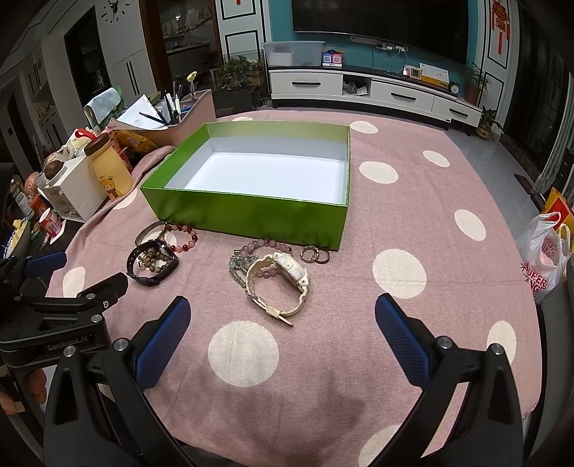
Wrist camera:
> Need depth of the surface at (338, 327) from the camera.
roughly 0.206 metres
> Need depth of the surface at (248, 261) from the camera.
roughly 0.253 metres
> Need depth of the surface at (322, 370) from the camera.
roughly 0.179 metres
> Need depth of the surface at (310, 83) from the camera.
roughly 1.512 metres
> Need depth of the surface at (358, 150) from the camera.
roughly 0.414 metres
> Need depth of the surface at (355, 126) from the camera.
roughly 0.492 metres
